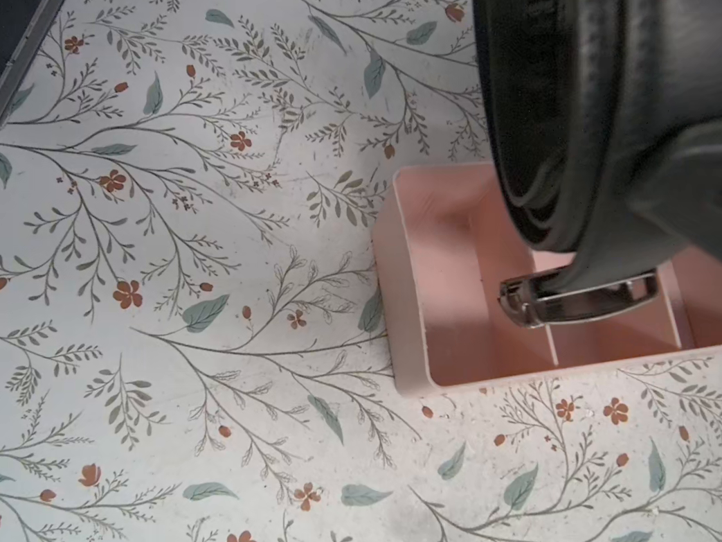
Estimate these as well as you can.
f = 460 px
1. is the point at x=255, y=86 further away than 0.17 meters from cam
Yes.
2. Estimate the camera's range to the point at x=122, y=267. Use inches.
Approximately 11.6 inches.
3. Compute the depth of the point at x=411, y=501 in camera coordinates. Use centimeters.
The point at x=411, y=501 sits about 28.0 centimeters away.
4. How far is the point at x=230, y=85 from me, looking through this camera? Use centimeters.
The depth is 34.9 centimeters.
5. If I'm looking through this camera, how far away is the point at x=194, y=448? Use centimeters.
Depth: 26.9 centimeters.
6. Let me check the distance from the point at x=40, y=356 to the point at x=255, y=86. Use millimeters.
It comes to 227 millimeters.
